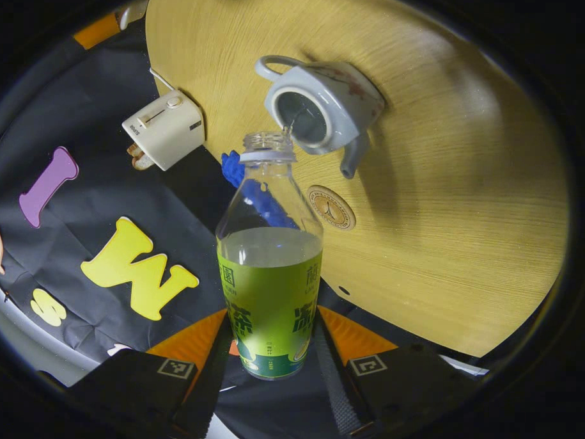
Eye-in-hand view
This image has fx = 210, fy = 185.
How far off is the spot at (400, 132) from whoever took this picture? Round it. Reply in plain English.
Close to 13 cm.
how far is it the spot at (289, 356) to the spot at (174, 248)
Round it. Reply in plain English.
I'd say 55 cm.
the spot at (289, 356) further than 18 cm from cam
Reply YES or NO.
NO
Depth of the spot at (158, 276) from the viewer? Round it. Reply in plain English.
Its depth is about 51 cm.
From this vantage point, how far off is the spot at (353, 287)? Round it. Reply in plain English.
I'd say 53 cm.
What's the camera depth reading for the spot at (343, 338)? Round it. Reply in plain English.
That's 9 cm.
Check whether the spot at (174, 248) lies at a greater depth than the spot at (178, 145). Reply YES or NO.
YES
